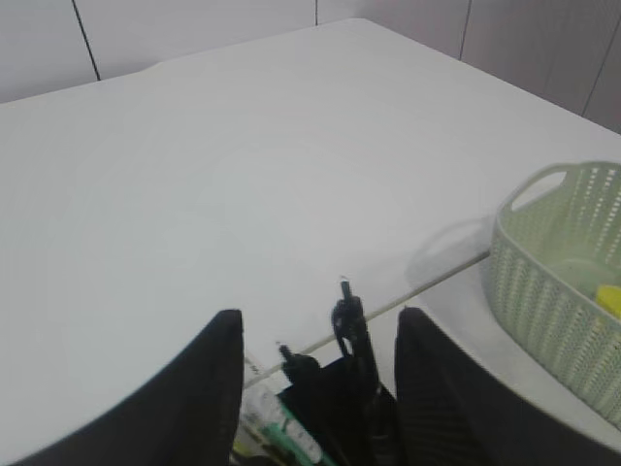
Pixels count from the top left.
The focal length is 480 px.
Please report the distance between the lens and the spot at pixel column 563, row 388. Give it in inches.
Somewhere near 13.1 inches.
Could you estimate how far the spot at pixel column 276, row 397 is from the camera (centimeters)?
About 21.2 centimeters from the camera.
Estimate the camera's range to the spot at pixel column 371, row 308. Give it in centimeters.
The spot at pixel column 371, row 308 sits about 39.1 centimeters away.
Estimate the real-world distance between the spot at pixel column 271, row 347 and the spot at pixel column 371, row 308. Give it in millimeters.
Best guess: 88 millimeters.
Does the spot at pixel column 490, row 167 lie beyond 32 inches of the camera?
no
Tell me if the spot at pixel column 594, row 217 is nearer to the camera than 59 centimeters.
yes
